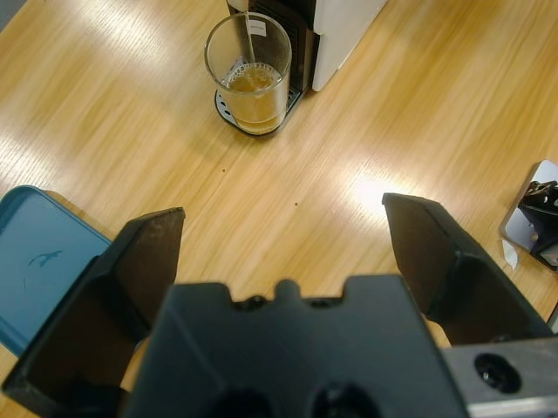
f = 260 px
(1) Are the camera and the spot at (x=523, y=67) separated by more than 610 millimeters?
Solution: Nope.
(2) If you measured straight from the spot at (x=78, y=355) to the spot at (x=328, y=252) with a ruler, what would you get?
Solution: 267 millimeters.
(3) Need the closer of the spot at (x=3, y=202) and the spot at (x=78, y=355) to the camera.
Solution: The spot at (x=78, y=355).
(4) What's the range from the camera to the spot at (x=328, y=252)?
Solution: 309 millimeters.
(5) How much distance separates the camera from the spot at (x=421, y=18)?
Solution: 330 millimeters.
